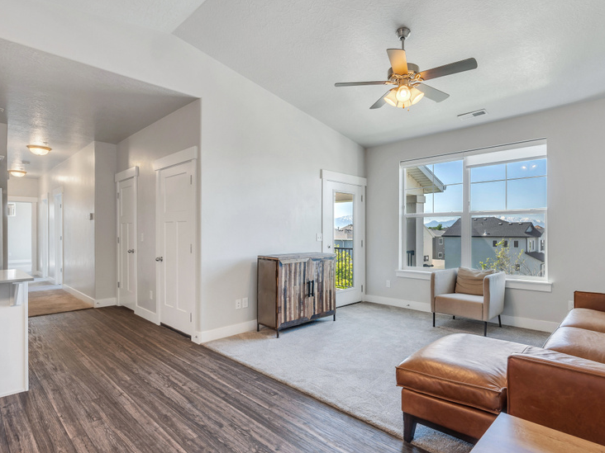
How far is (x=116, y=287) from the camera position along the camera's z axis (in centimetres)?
610

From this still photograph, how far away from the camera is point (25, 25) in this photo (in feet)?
9.98

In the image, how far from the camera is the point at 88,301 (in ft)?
20.1

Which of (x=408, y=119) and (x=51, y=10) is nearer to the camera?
(x=51, y=10)

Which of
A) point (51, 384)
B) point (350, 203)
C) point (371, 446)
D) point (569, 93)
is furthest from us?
point (350, 203)

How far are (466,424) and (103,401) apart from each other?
2475mm

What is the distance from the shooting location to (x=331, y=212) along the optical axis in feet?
17.9

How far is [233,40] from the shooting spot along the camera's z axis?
3717mm

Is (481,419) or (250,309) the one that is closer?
(481,419)

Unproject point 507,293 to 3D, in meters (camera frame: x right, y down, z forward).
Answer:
(2.69, 0.88, 4.28)

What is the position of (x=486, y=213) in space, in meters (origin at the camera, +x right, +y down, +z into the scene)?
(2.57, -0.18, 4.60)

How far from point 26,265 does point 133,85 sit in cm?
1021

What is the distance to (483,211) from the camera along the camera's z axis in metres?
4.63

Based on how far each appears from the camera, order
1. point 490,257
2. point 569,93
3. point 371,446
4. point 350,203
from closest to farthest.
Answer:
point 371,446 → point 569,93 → point 490,257 → point 350,203

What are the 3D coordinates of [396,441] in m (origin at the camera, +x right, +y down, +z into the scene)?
(0.56, 1.26, 1.94)

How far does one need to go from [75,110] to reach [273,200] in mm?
2551

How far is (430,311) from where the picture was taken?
5.09 metres

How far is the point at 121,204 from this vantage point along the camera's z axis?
5.96m

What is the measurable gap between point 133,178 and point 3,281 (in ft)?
10.2

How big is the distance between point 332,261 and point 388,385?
7.31 feet

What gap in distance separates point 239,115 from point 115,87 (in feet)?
4.14

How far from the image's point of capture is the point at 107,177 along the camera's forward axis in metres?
6.11
